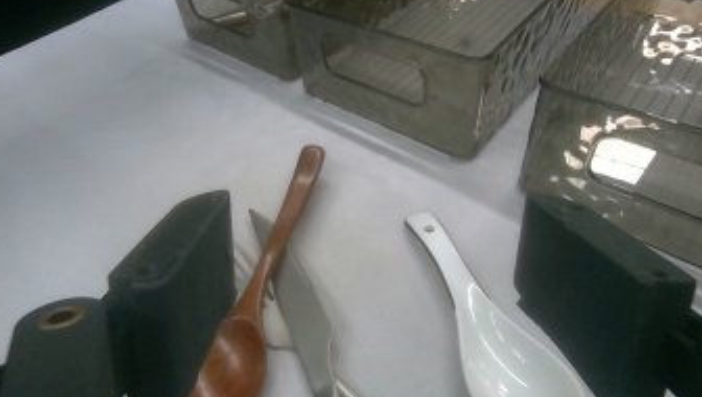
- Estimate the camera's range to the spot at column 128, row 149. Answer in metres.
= 0.34
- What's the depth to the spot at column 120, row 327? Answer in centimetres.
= 7
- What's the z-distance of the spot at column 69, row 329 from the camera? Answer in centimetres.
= 6
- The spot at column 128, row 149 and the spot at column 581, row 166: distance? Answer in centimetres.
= 31
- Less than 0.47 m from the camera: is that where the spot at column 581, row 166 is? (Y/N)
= Y
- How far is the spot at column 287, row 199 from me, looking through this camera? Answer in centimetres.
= 26
